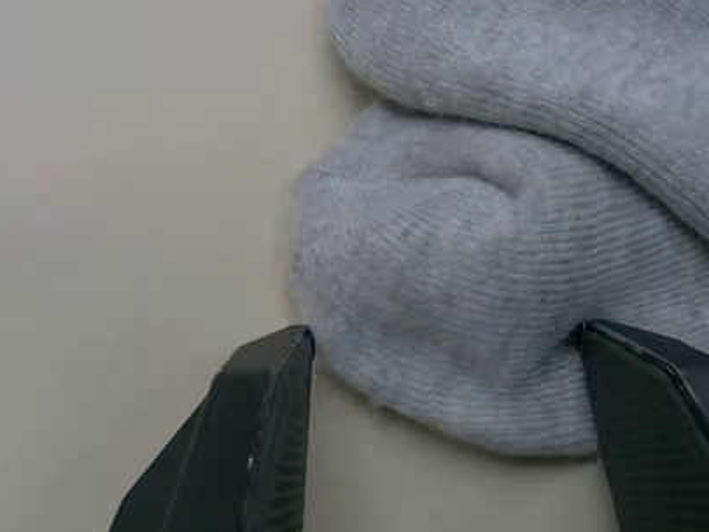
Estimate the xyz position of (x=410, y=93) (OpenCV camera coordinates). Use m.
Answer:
(0.009, -0.027, 0.107)

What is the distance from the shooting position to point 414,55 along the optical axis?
10.7 centimetres

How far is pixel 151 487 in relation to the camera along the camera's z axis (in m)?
0.07

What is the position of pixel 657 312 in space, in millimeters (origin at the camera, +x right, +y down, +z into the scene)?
(41, 6, 92)

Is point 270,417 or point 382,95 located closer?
point 270,417

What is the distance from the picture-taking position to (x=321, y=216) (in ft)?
0.34

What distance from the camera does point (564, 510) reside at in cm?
9.0

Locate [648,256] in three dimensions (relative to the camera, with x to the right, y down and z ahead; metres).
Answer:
(0.040, -0.001, 0.092)

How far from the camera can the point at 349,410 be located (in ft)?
0.33

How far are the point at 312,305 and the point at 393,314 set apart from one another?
13mm

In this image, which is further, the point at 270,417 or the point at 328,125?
the point at 328,125

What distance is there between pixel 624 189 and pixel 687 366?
0.03 metres

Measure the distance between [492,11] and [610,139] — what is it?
29mm

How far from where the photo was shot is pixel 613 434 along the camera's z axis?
0.277 ft

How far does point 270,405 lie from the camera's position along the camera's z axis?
0.240ft

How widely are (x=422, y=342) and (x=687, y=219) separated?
3.9 centimetres

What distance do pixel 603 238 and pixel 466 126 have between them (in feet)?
0.09

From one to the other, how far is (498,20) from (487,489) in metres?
0.07

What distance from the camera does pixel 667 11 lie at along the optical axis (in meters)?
0.10

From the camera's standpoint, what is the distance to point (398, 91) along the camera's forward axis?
0.11m
